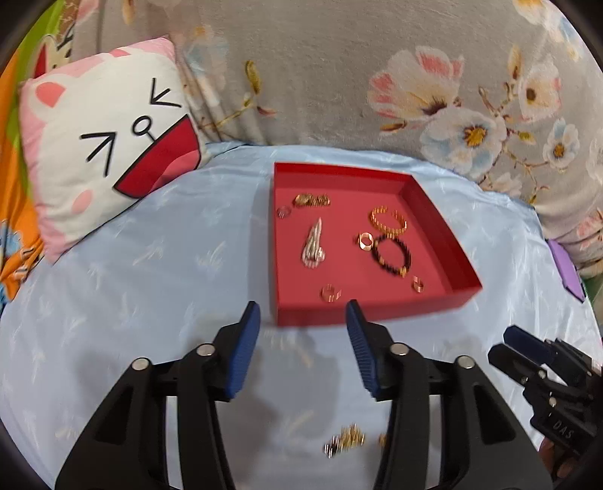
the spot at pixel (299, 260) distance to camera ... 28 centimeters
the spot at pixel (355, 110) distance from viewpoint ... 39 centimeters
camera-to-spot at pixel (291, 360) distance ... 19 centimeters
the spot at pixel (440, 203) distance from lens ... 39 centimeters
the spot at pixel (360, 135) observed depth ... 44 centimeters
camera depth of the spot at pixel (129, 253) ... 25 centimeters
